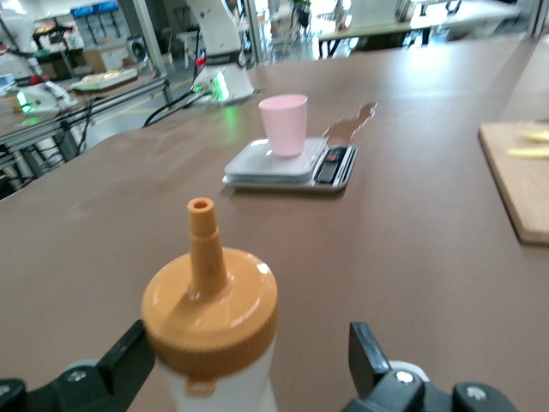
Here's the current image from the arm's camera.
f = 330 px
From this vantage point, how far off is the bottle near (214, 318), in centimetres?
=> ~10.0 centimetres
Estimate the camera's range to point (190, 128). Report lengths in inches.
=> ~35.1 inches
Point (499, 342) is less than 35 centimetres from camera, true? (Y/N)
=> Y
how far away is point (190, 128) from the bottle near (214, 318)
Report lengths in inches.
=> ~33.7 inches
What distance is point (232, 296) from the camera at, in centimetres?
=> ~10.6 centimetres
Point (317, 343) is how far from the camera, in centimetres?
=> ~28.6 centimetres
